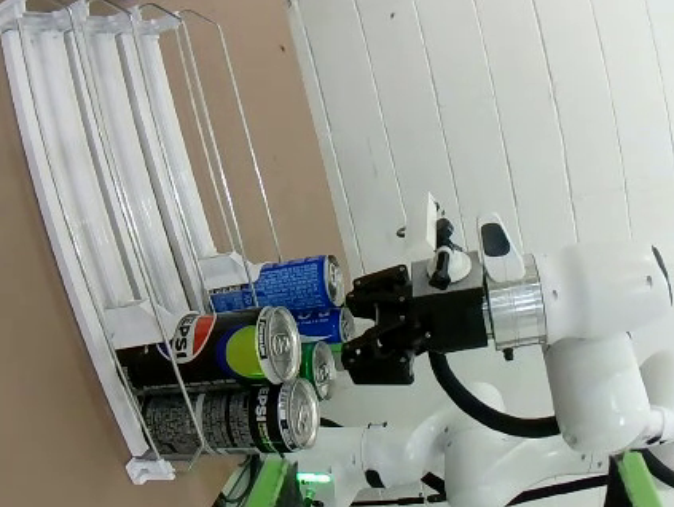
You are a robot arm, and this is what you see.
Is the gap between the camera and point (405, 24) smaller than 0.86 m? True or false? false
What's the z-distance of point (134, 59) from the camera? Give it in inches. That's 20.1 in.
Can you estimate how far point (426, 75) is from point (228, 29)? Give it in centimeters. It's about 117.4 cm.
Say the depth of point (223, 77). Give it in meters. Maybe 0.698 m.
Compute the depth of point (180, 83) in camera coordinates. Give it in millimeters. It's roughly 601 mm from the lens.
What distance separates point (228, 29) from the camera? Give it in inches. Somewhere near 28.8 in.
